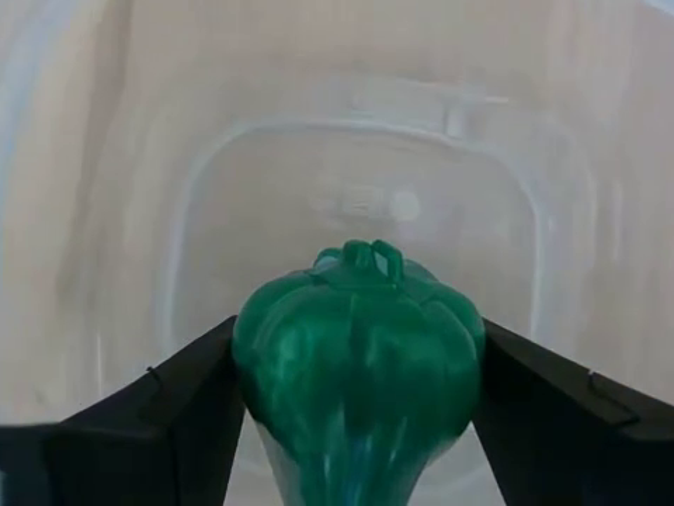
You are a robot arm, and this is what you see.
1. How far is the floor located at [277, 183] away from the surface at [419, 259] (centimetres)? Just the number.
5
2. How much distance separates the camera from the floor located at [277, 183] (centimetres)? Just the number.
13
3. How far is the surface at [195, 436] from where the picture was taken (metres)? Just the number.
0.07
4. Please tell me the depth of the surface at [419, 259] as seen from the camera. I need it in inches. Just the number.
5
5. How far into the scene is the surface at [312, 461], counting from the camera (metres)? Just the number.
0.07
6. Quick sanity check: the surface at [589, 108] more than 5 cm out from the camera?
yes
